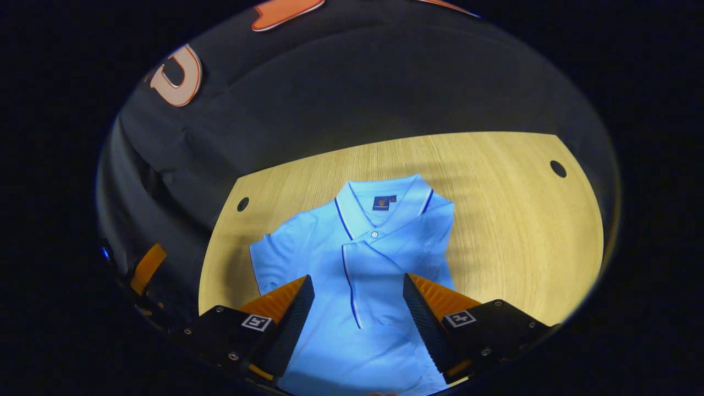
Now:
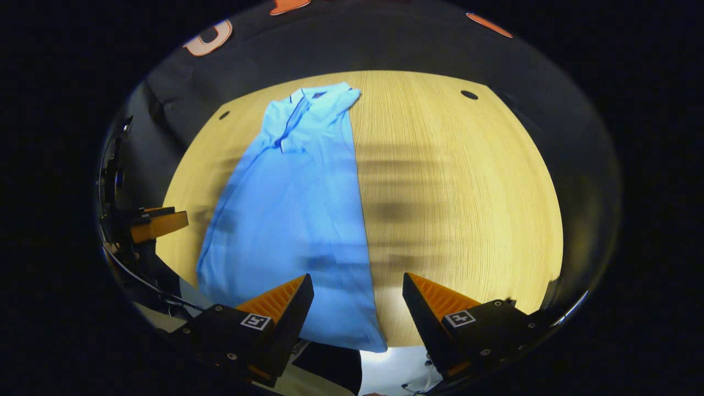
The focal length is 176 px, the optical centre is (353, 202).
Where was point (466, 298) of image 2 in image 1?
on the gripper
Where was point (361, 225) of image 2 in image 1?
out of view
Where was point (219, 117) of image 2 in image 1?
[239, 204]
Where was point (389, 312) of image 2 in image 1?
out of view
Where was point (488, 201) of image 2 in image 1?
out of view
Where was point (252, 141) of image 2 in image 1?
hidden
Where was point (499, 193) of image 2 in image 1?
out of view
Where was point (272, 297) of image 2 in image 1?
on the gripper
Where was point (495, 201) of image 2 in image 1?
out of view
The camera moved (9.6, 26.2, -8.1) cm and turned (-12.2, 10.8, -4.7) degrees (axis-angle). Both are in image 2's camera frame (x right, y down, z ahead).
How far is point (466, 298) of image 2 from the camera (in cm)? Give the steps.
Same point in image 1: it moves with the camera, so can't triangulate
Depth ≈ 8.3 cm
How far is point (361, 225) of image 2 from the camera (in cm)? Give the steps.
Same point in image 1: out of view, so can't triangulate
Depth ≈ 22.8 cm
